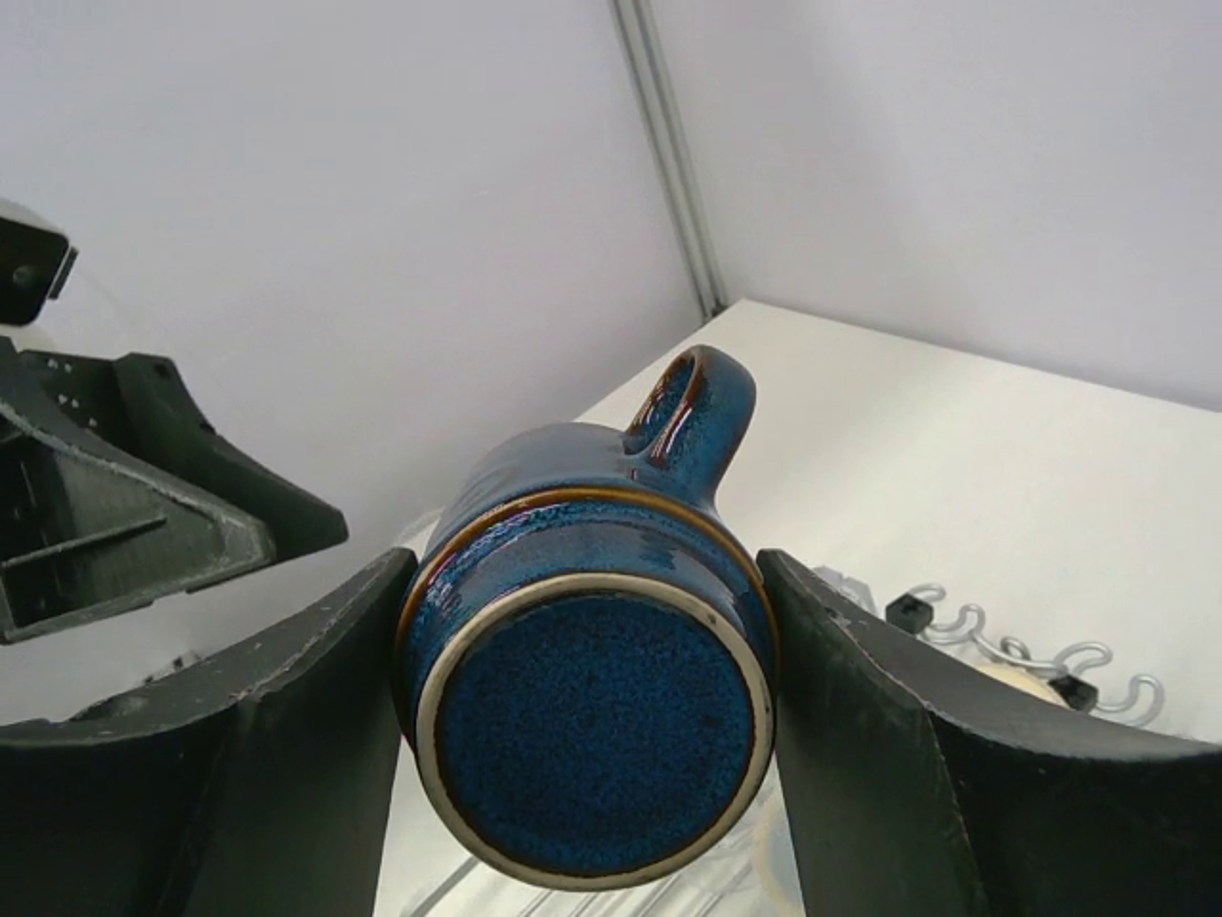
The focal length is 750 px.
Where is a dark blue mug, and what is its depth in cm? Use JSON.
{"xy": [587, 631], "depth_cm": 9.9}
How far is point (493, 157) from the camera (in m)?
0.765
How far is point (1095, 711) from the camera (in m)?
0.427
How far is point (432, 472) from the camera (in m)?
0.844
